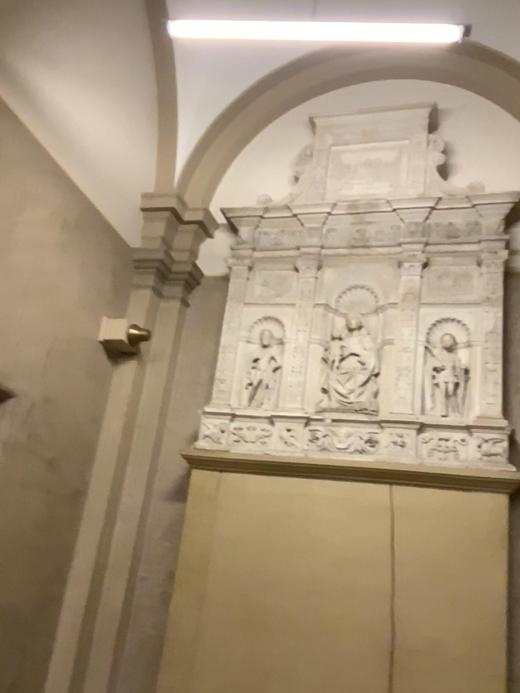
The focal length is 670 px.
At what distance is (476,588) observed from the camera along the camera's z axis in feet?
13.3

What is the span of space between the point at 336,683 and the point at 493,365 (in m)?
2.32

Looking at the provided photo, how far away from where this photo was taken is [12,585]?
4063 millimetres

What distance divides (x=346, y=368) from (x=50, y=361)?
205 centimetres

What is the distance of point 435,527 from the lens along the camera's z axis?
424 centimetres

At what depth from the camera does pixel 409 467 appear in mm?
4362

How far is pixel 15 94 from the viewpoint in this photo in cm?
403

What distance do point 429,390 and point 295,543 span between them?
4.56ft

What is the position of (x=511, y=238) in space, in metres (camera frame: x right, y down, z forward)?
(1.79, -0.77, 4.80)

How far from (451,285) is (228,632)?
2.88 meters

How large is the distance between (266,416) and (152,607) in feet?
5.14

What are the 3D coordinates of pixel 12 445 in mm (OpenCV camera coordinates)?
(-1504, 597, 4072)

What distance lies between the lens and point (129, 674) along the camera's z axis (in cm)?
448

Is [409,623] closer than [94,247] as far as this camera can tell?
Yes

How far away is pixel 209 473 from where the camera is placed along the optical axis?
4.77 m

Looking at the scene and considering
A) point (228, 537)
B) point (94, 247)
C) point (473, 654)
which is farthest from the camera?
point (94, 247)

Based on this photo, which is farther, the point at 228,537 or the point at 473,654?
the point at 228,537

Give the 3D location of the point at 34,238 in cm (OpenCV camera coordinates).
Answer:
(-141, -68, 422)

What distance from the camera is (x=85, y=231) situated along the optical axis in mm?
4779

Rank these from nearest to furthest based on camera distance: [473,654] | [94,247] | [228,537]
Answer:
[473,654]
[228,537]
[94,247]

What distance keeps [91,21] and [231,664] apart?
4.48 m

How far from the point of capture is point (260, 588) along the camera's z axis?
439 centimetres
